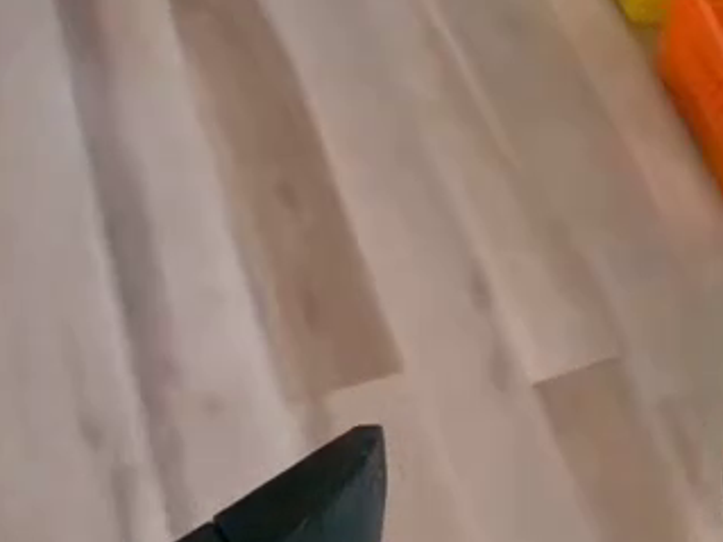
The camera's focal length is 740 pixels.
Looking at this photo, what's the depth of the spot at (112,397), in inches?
Looks like 10.3in.
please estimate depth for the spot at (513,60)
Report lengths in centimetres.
Roughly 35.0cm.
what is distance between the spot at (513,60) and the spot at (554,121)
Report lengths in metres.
Estimated: 0.039m.
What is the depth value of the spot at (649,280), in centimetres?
Around 29.3cm.
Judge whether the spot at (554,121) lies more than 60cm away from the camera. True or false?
False
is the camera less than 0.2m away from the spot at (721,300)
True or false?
False
